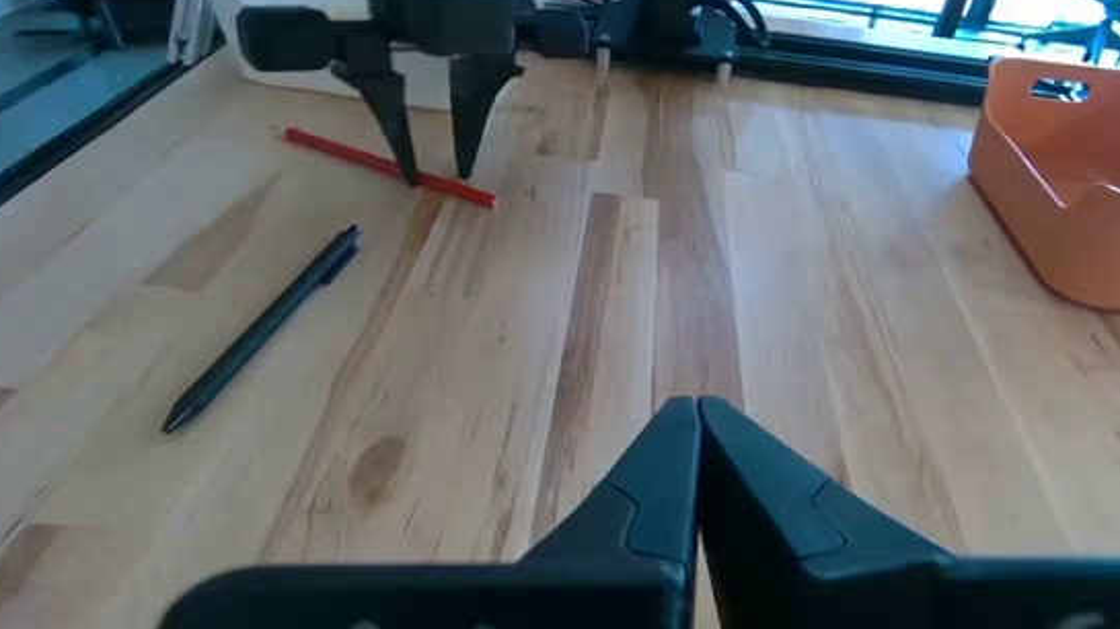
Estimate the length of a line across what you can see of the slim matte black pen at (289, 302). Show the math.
Actual size ≈ 13.7 cm
Opposite edges: (162, 430), (359, 233)
Apparent size = √((359 - 162)² + (430 - 233)²) = 279 px
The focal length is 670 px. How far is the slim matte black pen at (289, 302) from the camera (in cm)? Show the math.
Depth = focal length × actual size / apparent size = 670 × 13.7 / 279 = 32.9 cm
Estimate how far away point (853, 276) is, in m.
0.396
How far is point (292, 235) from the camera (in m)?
0.365
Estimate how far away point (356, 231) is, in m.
0.363
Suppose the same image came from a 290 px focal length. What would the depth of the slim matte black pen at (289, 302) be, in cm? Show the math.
Depth = focal length × actual size / apparent size = 290 × 13.7 / 279 = 14.2 cm
